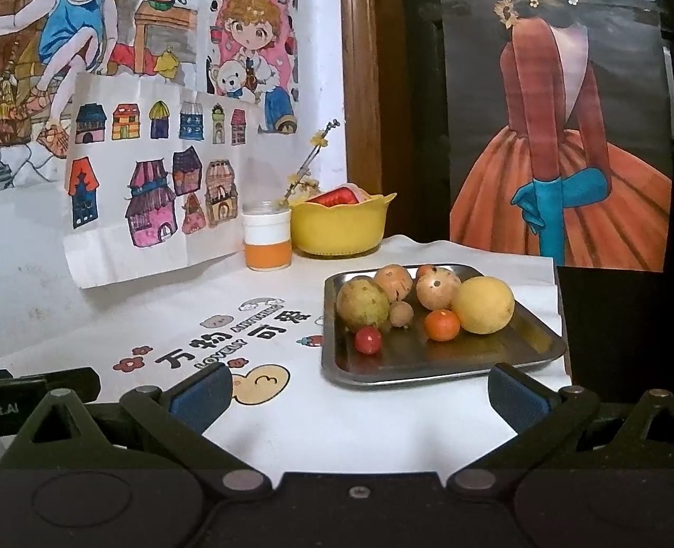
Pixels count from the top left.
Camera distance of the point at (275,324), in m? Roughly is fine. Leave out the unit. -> 0.43
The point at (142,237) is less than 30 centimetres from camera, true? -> no
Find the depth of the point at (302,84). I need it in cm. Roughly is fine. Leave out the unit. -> 78
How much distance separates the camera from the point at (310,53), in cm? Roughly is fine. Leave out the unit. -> 79
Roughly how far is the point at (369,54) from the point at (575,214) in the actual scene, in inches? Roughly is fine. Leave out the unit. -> 25
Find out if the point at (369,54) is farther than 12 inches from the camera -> yes
